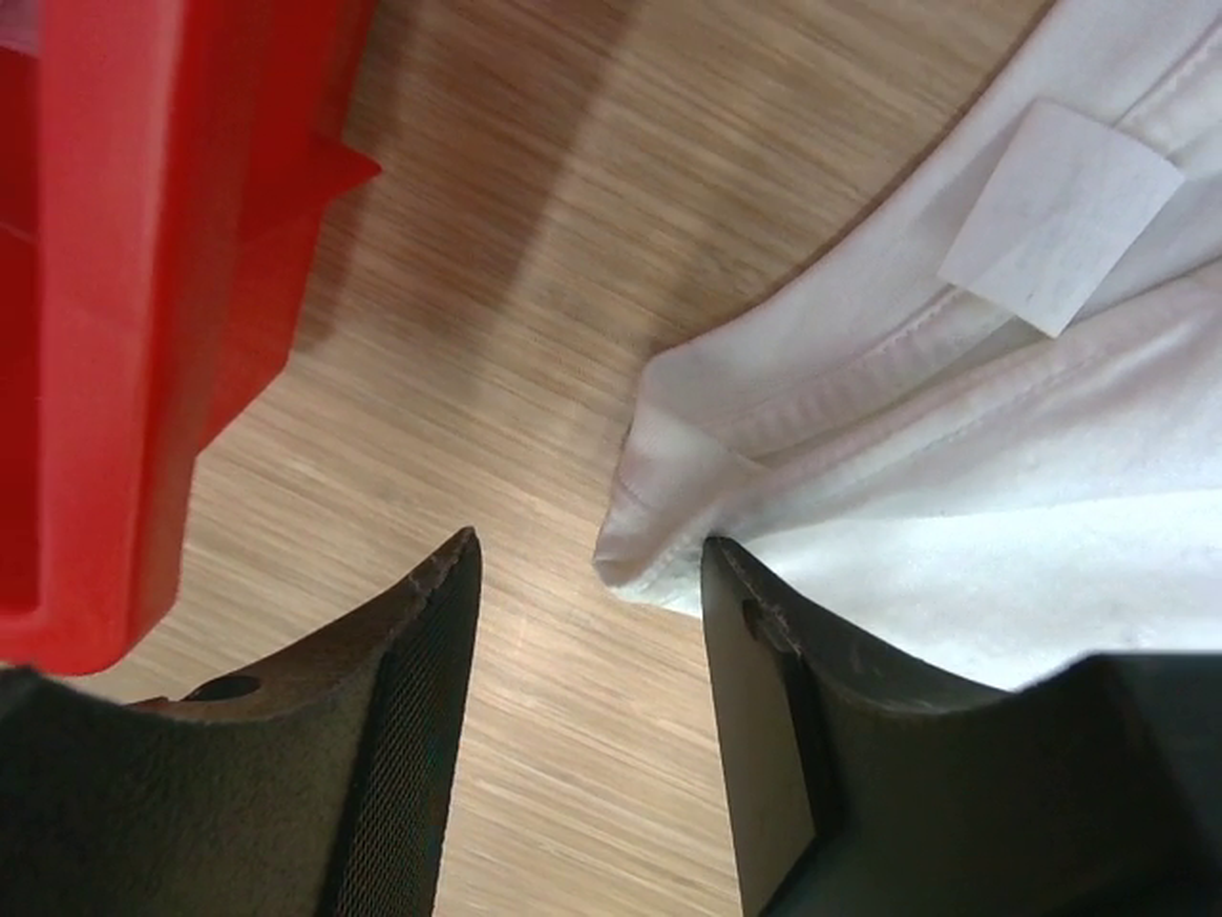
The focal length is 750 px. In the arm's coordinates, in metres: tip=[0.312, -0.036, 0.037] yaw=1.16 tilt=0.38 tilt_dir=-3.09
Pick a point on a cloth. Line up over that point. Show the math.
Cloth: at (978, 482)
Where the gripper would land: (609, 510)
Error right in the image ≈ 0.073 m
Error up in the image ≈ 0.015 m
Image right, in the arm's axes = (cos(yaw), sin(yaw)) = (cos(1.16), sin(1.16)) = (0.399, 0.917)
Image up, in the arm's axes = (-sin(yaw), cos(yaw)) = (-0.917, 0.399)
Move = error right × image right + error up × image up = 0.073 × (0.399, 0.917) + 0.015 × (-0.917, 0.399) = (0.015, 0.073) m
New position = tip + move = (0.312, -0.036) + (0.015, 0.073) = (0.327, 0.037) m
Length of the move = √(0.015² + 0.073²) = 0.075 m
Already lined up (within 0.02 m)? 0.075 ≥ 0.02, so no
